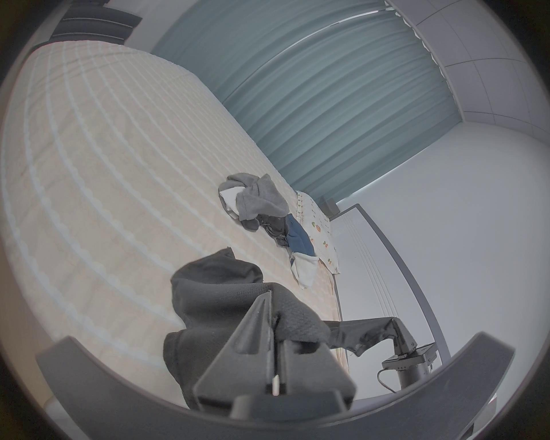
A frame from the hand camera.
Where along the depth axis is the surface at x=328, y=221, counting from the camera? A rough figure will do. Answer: 4ft.
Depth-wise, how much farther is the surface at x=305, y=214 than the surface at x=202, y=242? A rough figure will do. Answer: 2ft.
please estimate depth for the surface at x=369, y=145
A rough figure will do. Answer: 4ft.
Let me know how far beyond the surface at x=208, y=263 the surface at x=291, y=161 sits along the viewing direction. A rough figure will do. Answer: 4ft.
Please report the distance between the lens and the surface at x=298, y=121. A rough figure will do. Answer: 4ft.
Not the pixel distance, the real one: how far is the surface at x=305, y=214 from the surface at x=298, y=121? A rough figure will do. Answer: 3ft.
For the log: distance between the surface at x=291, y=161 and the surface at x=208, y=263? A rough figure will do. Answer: 5ft.
